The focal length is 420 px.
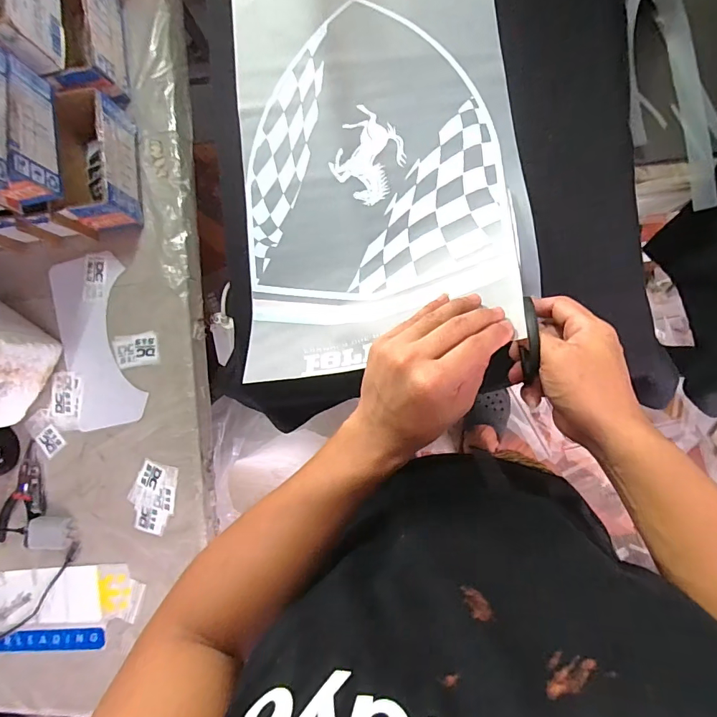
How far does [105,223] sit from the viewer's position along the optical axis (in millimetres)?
610

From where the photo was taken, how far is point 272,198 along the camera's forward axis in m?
0.44

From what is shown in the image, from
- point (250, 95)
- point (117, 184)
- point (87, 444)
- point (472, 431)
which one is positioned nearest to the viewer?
point (250, 95)

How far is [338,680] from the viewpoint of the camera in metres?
0.20

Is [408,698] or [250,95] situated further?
[250,95]

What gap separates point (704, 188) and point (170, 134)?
688 mm

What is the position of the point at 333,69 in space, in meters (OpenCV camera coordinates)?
(-0.027, -0.301, 0.437)

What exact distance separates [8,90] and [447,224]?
1.689 ft

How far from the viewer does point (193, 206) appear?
2.048 ft

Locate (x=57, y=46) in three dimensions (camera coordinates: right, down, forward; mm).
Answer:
(-391, -406, 546)

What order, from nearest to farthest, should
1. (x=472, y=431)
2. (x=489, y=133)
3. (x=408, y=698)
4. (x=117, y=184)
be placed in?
(x=408, y=698) → (x=489, y=133) → (x=117, y=184) → (x=472, y=431)

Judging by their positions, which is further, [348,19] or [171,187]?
[171,187]

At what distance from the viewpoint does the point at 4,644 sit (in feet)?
2.05

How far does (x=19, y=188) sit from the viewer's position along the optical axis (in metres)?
0.48

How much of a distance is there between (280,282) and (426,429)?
8.96 inches

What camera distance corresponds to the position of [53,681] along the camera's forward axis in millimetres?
690

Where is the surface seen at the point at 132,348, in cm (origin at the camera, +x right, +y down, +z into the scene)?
(-32.5, -1.5, 60.3)

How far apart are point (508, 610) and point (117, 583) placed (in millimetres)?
584

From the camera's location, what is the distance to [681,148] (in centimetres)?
46.1

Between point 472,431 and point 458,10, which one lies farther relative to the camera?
point 472,431

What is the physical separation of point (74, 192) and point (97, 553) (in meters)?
0.51

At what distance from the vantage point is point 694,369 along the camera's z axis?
505 mm

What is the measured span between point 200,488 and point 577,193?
22.49 inches
